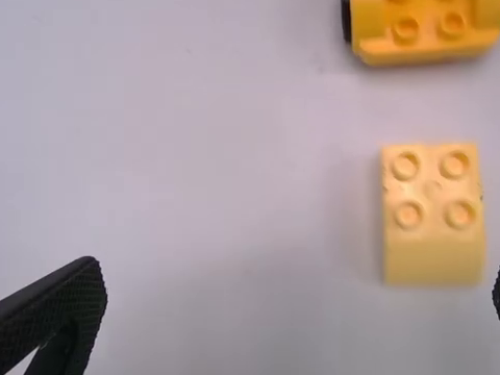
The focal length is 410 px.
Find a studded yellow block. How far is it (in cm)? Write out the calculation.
Pixel: (432, 193)
Endpoints: (433, 146), (434, 285)
Size in the image = √((434 − 433)² + (285 − 146)²) = 139 px
True size ≈ 4.6 cm
Distance from the camera = focal length × true size / size in the image = 410 × 4.6 / 139 = 13.6 cm
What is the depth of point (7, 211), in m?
0.171
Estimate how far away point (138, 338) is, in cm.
15.2
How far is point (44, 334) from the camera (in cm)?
7.3
